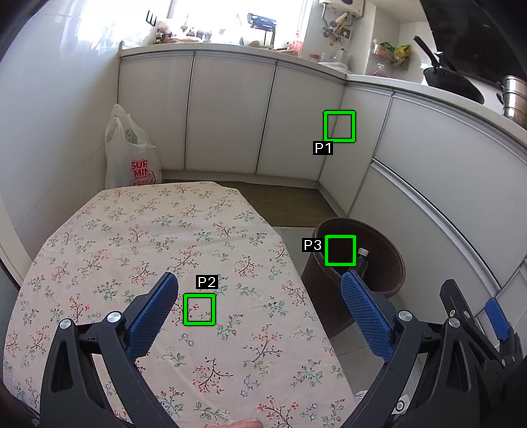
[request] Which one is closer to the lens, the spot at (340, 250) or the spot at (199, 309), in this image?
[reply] spot at (199, 309)
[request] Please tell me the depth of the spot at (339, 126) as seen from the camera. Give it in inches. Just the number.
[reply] 39.0
